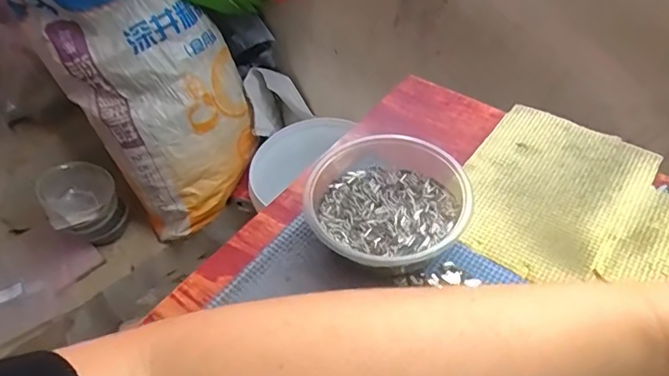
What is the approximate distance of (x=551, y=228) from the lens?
0.380m

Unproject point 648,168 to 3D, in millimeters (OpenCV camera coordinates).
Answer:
(254, -16, 414)

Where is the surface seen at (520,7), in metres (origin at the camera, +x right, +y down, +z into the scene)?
(0.235, -0.227, 0.644)

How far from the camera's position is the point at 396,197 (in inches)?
14.84

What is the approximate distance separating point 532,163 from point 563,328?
0.244 meters

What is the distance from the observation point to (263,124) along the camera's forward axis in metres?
1.034

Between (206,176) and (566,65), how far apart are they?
65.3 centimetres

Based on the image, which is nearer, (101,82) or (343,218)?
(343,218)

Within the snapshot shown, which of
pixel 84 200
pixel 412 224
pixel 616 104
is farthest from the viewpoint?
pixel 84 200

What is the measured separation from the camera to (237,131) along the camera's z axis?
3.353 feet

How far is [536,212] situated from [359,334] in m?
0.237

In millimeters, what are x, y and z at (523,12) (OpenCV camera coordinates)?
(238, -221, 643)

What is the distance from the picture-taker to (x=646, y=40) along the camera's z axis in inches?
21.20

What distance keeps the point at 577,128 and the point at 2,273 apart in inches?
46.76

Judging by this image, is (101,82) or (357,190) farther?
(101,82)

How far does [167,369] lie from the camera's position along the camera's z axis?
0.199m

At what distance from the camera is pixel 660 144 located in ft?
1.884

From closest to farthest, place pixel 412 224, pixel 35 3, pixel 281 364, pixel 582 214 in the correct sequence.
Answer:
pixel 281 364 → pixel 412 224 → pixel 582 214 → pixel 35 3

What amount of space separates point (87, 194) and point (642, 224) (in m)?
0.988

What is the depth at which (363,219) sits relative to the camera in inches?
14.33

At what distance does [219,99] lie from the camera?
955 mm

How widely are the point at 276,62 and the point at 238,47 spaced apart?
0.413 feet

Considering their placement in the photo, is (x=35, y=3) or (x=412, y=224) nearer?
(x=412, y=224)
